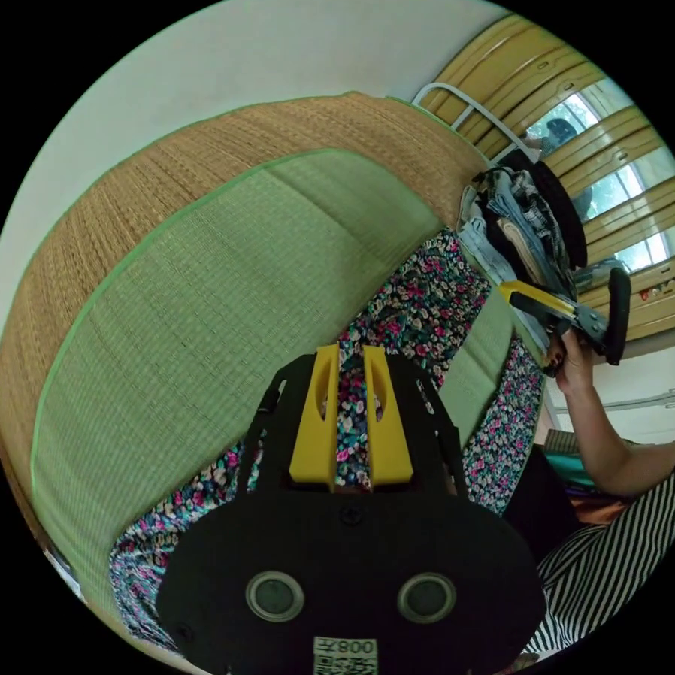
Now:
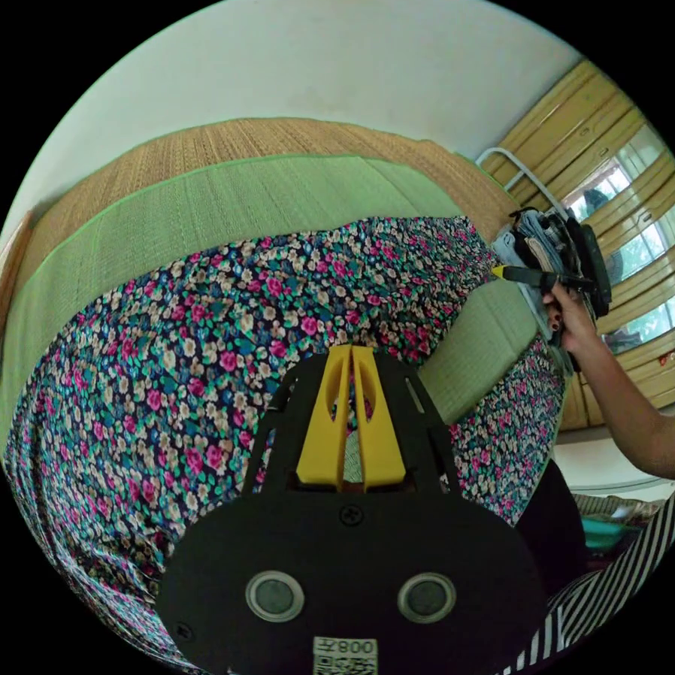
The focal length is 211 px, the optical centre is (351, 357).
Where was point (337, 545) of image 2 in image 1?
on the gripper
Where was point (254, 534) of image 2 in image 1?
on the gripper
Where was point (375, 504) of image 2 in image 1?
on the gripper
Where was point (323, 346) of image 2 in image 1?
hidden
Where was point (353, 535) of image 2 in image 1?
on the gripper
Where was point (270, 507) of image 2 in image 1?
on the gripper
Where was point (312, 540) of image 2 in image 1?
on the gripper
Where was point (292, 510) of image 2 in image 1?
on the gripper
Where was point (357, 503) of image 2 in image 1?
on the gripper
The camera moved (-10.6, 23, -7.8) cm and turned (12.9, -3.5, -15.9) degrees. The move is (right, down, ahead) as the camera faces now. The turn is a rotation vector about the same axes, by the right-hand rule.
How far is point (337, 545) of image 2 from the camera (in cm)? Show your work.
Same point in image 1: it moves with the camera, so can't triangulate
Estimated depth ≈ 4.0 cm
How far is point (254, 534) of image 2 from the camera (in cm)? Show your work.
Same point in image 1: it moves with the camera, so can't triangulate
Estimated depth ≈ 4.0 cm
